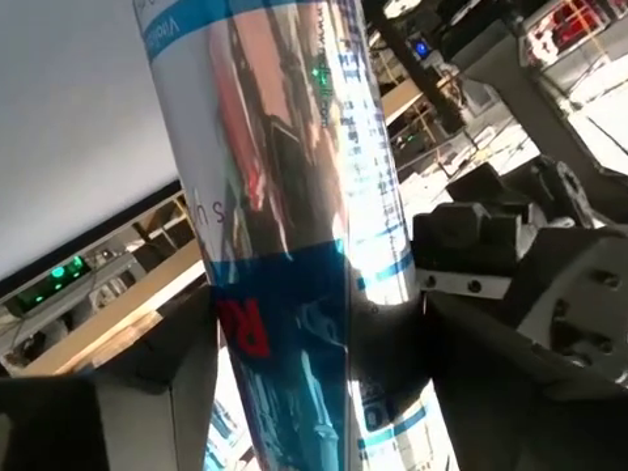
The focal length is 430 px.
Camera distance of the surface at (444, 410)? 9.1 cm
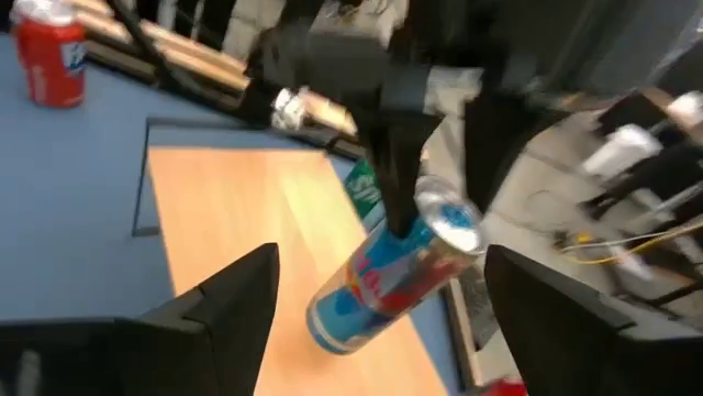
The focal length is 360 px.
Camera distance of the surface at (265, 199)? 35.2 cm
